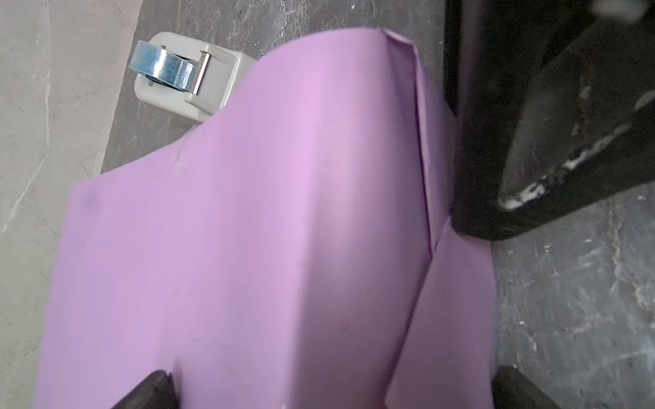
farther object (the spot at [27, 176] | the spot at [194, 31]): the spot at [27, 176]
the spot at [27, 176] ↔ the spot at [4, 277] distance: 11.8 cm
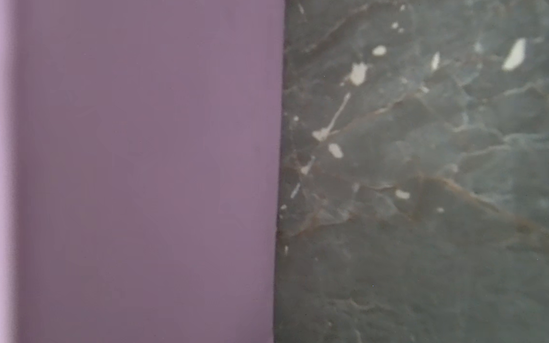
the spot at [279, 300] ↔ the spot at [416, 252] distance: 4.1 cm
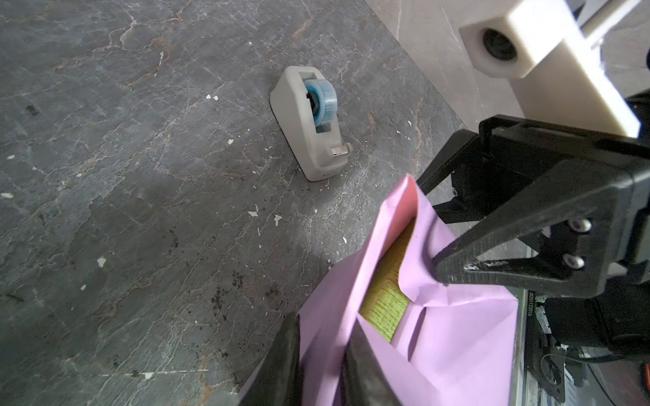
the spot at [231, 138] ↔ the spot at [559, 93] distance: 24.9 cm
